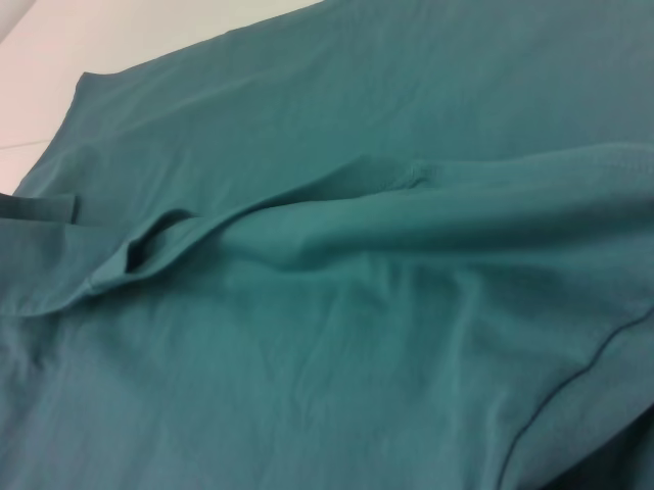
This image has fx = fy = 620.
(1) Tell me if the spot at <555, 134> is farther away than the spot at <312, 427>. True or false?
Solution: True
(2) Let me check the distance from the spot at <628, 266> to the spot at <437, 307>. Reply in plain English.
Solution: About 8 cm.
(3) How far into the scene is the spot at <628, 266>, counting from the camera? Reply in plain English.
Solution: 25 cm, roughly.
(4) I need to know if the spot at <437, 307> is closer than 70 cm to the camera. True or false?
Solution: True
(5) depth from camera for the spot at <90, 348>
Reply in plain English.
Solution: About 37 cm.
